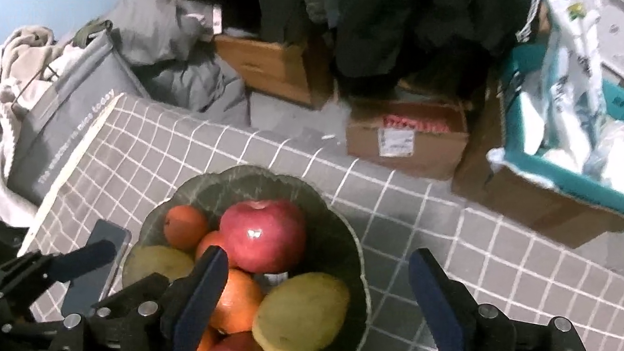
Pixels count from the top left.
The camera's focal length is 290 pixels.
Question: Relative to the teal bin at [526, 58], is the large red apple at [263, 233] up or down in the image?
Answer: down

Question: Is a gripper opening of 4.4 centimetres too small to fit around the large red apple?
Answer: yep

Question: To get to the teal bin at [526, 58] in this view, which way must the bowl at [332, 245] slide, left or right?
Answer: right

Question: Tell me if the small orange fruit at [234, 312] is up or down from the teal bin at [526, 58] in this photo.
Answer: down

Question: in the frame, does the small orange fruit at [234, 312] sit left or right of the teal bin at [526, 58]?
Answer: left

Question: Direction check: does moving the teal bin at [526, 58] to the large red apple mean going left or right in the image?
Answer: left

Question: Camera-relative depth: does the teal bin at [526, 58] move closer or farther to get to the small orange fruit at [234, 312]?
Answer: closer

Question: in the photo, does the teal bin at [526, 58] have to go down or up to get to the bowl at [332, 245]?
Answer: down

